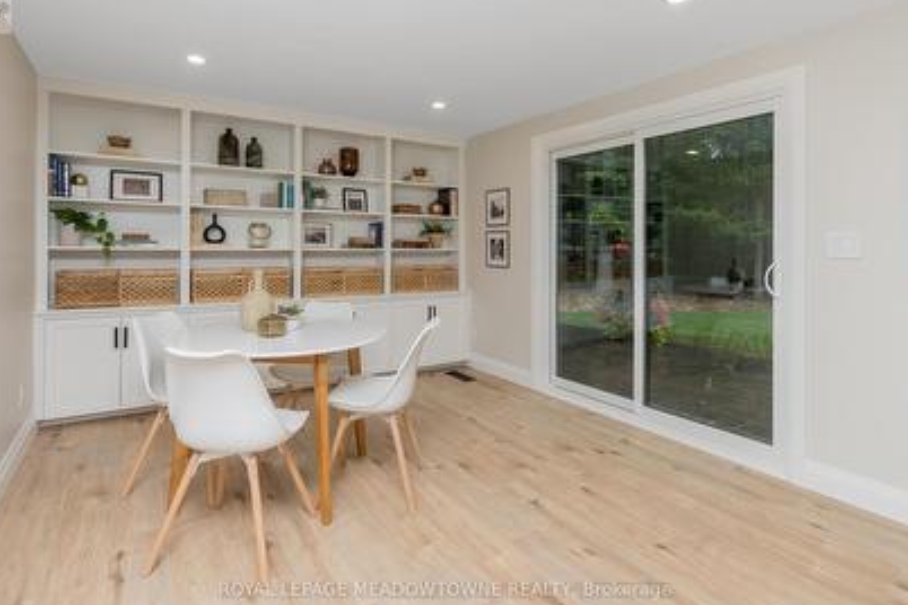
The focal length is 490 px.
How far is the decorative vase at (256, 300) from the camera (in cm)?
264.6
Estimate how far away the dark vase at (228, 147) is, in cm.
393.4
